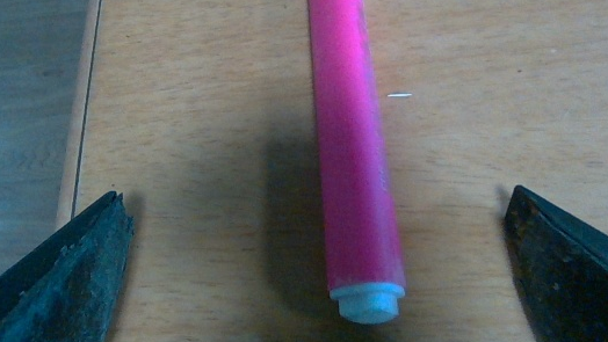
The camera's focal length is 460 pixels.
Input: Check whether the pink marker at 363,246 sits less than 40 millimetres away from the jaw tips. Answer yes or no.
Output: Yes
